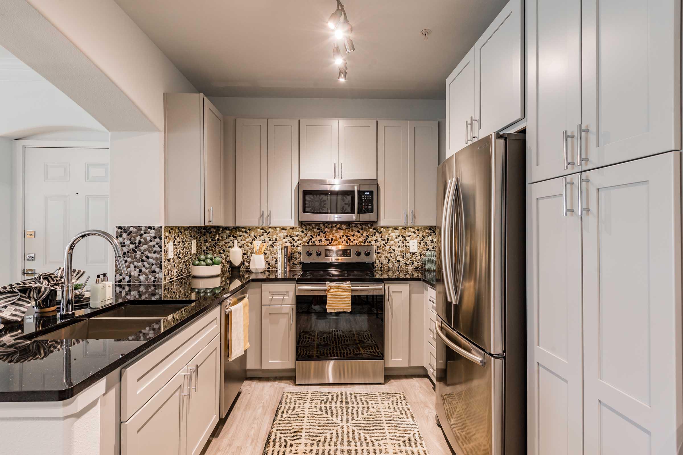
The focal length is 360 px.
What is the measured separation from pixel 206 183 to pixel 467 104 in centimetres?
204

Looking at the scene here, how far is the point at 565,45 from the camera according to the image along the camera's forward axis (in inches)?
53.6

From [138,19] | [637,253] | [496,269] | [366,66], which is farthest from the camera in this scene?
[366,66]

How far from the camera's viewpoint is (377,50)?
106 inches

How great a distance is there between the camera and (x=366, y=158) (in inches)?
139

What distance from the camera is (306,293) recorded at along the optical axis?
3.10m

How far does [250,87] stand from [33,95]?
6.10 ft

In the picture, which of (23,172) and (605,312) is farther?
(23,172)

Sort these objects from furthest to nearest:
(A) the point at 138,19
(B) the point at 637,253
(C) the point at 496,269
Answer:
(A) the point at 138,19 > (C) the point at 496,269 > (B) the point at 637,253

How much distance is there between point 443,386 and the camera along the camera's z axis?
90.0 inches

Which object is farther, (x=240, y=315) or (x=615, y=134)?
(x=240, y=315)

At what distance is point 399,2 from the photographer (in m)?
2.11

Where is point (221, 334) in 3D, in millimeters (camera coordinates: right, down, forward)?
(-811, 722, 2400)

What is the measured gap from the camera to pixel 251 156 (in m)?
3.49

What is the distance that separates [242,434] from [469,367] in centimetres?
157

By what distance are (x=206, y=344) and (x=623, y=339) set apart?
197 centimetres

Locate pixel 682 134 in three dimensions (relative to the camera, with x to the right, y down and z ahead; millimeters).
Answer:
(887, -242, 924)

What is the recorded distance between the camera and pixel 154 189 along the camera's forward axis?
2703 mm

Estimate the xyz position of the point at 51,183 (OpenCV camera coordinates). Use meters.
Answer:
(-2.72, -0.41, 3.33)

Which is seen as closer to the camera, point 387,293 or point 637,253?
point 637,253

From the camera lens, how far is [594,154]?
1212mm

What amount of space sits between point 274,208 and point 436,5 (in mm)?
2176

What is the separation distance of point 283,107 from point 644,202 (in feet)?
10.9
